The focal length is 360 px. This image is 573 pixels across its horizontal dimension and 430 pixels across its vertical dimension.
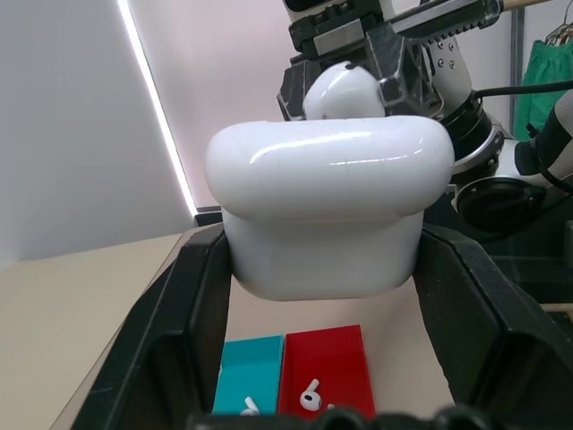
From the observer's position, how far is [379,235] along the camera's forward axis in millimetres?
84

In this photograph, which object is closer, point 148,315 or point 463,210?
point 148,315

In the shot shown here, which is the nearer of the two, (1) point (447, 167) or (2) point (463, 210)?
(1) point (447, 167)

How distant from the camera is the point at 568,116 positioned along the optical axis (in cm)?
25.8

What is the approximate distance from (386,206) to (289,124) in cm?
2.7

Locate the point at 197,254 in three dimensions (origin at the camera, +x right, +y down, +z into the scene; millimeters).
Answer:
(-20, 9, 78)

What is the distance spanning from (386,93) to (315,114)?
19 millimetres

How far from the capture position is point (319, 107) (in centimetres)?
9.2

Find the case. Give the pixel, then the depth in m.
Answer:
[328, 207], 0.073 m

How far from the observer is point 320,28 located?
0.428ft

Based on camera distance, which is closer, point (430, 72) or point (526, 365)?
point (526, 365)

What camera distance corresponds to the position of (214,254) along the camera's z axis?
0.265 feet

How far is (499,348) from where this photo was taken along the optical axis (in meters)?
0.060

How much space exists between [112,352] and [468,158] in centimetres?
29.9

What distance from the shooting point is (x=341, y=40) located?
12.9 centimetres

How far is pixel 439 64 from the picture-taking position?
0.229 m

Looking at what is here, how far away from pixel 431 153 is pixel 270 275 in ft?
0.158

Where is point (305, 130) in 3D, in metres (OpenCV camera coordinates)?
(0.004, -0.018, 0.074)
